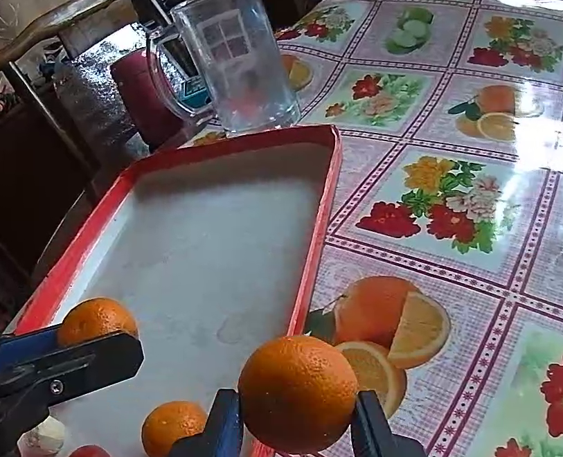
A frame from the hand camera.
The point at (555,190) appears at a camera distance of 243 millimetres.
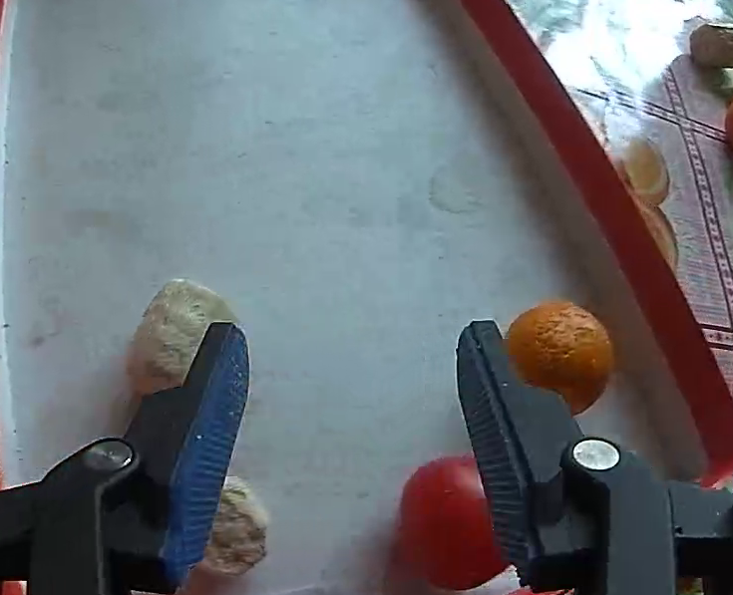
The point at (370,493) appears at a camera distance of 162 millimetres.
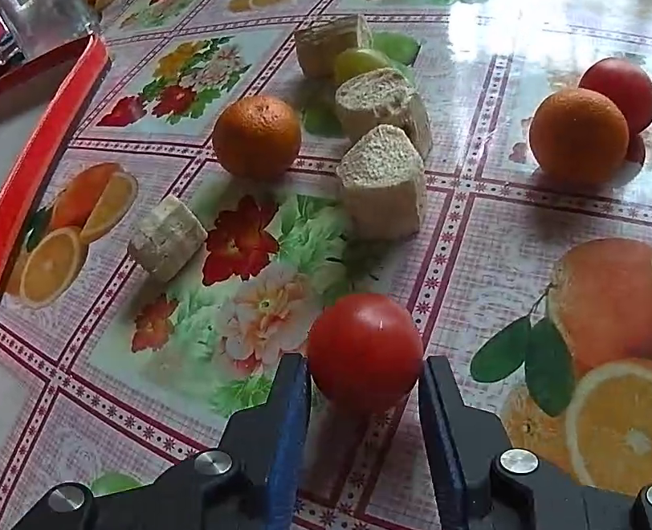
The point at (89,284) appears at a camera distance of 201 millimetres.
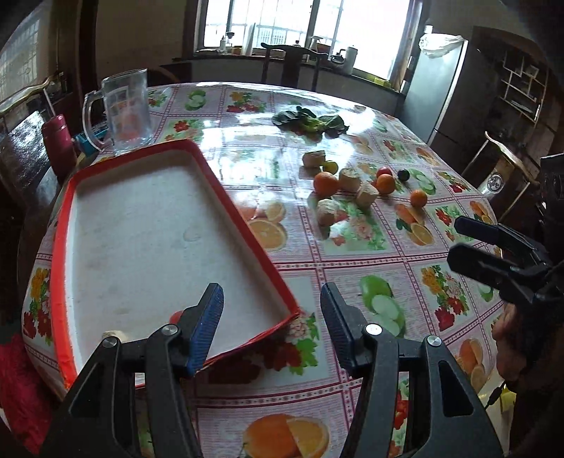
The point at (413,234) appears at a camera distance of 278 millimetres.
